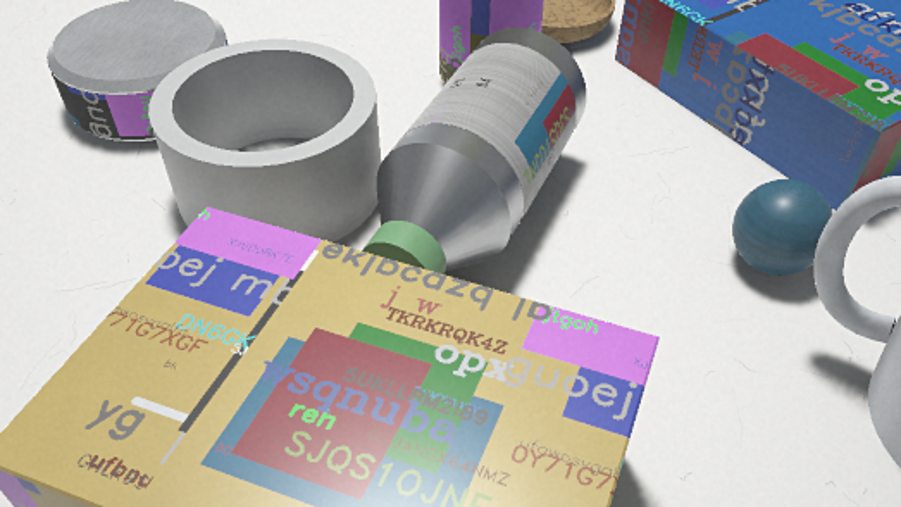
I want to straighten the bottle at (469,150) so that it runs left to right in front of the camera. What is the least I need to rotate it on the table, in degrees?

65

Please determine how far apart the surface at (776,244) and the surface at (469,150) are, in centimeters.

12.8

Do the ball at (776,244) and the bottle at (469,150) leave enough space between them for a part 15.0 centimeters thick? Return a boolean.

false

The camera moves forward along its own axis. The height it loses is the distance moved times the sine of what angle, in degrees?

44

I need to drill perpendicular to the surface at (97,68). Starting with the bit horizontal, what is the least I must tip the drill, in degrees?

90

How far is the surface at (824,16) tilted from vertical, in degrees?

90

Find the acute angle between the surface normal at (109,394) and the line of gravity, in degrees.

0

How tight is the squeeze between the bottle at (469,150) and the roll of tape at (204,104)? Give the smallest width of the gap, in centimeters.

1.2

